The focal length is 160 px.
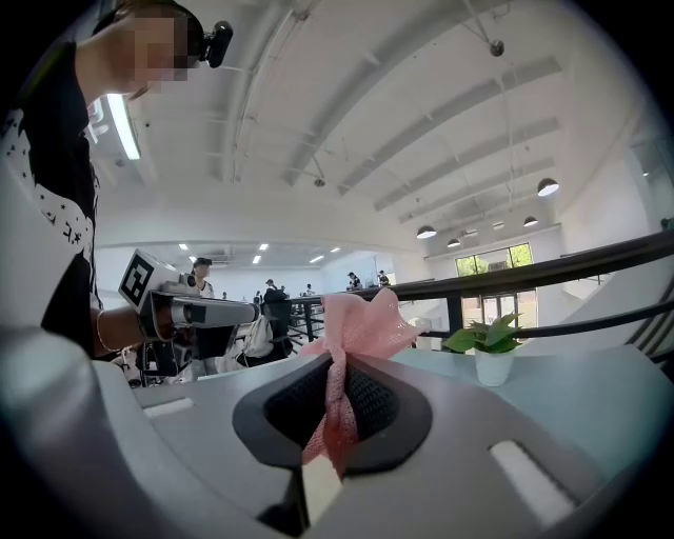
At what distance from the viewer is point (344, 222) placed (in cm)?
426.2

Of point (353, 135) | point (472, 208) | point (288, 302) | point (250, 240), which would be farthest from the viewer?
point (472, 208)

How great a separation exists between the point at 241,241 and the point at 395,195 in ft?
13.564

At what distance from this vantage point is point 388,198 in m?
4.353

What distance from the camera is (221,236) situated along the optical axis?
256.3 centimetres

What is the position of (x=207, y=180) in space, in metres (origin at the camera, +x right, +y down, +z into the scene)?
(-2.409, -1.750, 2.299)

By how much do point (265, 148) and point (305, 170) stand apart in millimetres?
921

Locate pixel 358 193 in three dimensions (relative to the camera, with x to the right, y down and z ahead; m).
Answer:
(0.637, -2.134, 3.997)

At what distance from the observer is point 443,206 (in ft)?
13.957

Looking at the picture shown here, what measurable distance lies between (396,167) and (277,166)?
102.70 inches

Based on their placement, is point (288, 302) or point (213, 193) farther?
point (213, 193)

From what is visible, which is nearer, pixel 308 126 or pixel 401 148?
pixel 308 126

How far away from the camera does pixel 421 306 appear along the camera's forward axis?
18.144 ft

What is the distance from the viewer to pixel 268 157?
93.32 inches

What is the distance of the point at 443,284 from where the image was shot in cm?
59.0

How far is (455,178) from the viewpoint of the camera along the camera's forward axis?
10.613 feet

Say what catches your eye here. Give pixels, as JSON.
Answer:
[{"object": "cloth", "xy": [353, 346]}]

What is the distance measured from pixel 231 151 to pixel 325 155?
1.684 m
